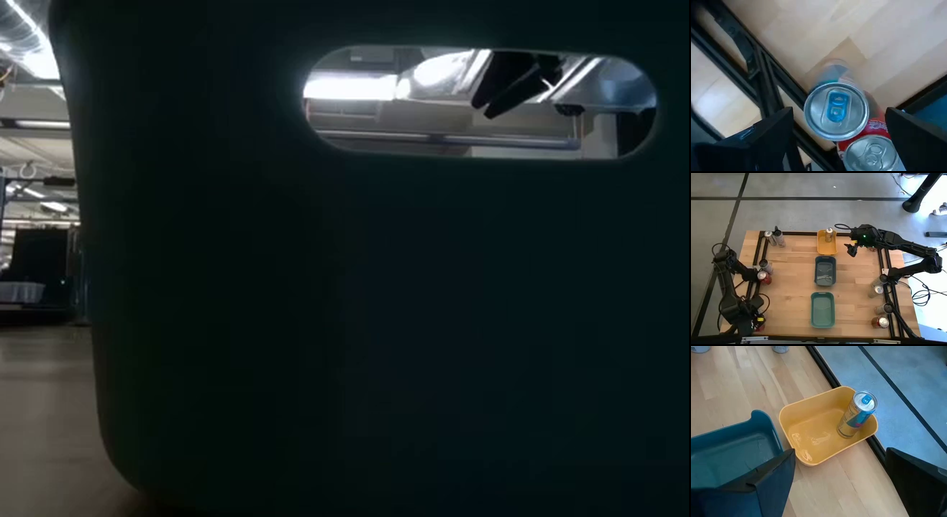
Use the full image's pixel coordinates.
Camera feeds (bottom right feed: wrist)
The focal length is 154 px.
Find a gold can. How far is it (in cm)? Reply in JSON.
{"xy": [857, 413], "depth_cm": 31.5}
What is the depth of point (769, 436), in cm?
37.0
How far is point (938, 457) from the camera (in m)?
1.492
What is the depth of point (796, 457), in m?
0.335
